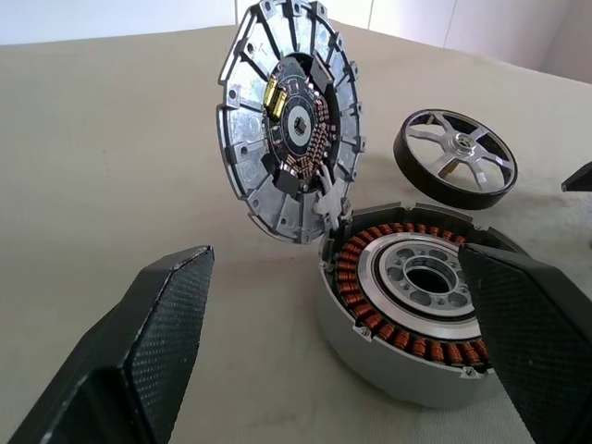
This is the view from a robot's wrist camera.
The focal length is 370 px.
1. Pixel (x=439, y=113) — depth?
about 24.4 cm
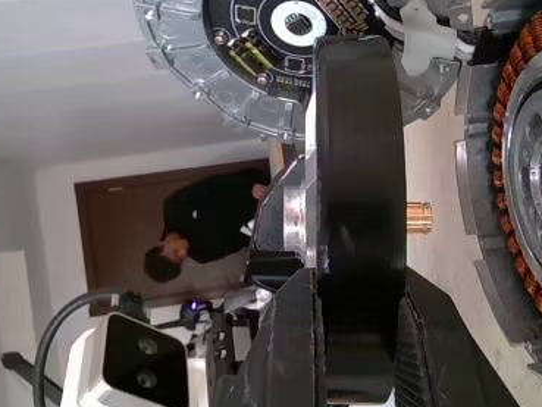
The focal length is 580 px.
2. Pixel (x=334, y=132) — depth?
about 9.1 cm
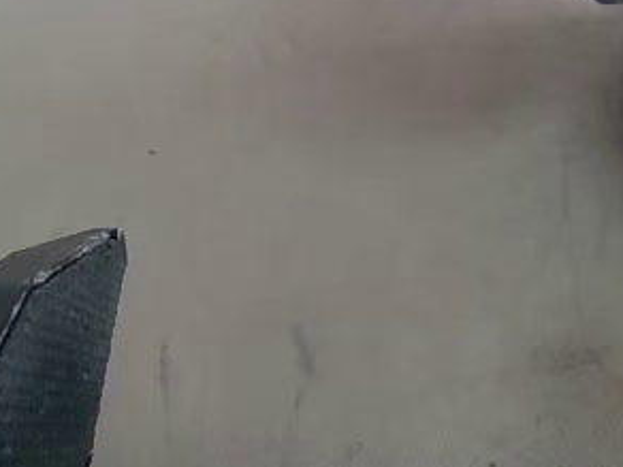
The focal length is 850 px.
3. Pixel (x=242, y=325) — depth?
about 13.1 cm
